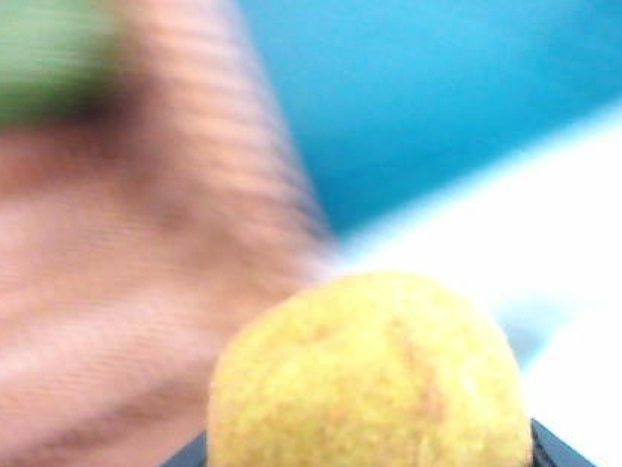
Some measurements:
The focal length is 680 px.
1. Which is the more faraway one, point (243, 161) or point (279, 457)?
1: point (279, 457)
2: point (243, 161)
2
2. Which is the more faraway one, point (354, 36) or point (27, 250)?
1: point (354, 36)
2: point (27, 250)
1
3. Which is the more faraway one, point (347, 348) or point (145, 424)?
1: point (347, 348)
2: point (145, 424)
2
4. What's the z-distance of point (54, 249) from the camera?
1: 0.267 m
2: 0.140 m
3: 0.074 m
1
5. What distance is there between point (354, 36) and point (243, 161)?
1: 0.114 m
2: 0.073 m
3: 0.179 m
1
